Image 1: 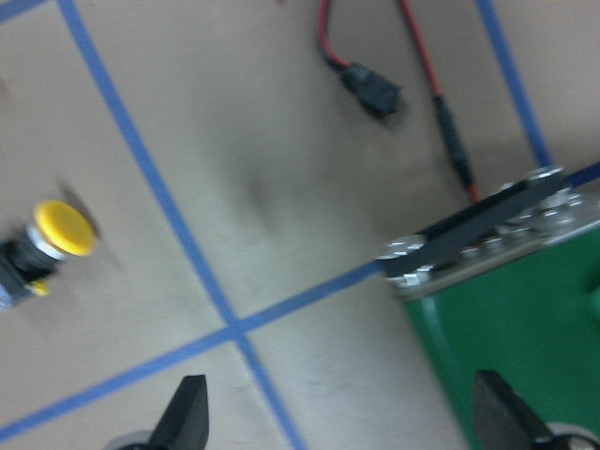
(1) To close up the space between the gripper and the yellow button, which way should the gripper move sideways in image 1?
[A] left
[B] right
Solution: A
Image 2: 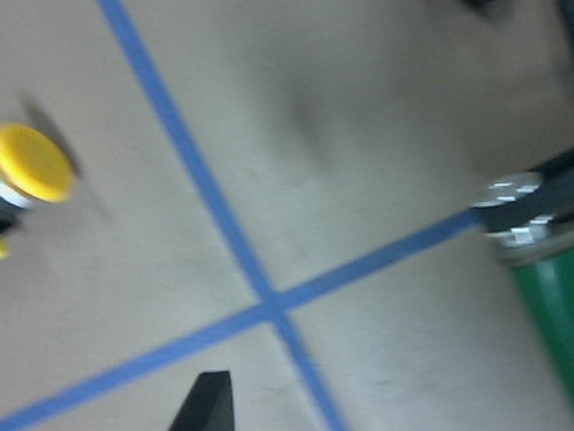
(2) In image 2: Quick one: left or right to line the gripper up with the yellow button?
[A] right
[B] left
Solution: B
